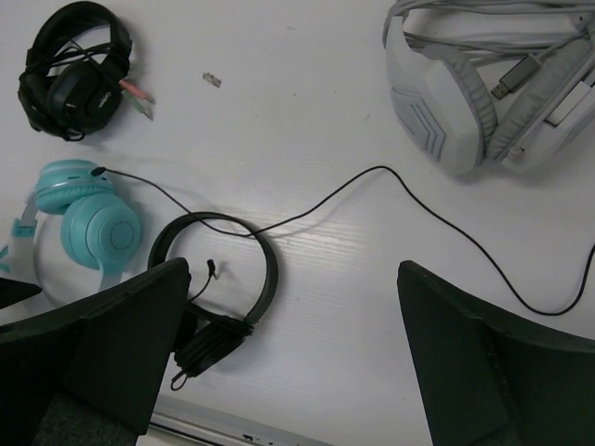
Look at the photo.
Query: At which pixel can you see a small scrap, and how far away, in inches?
Result: [212, 81], 17.9 inches
Query: Can you see the grey-white headset?
Result: yes
Query: Does the small black headphones seen at [214, 345] lie closer than 6 inches to the tips of the claw?
Result: no
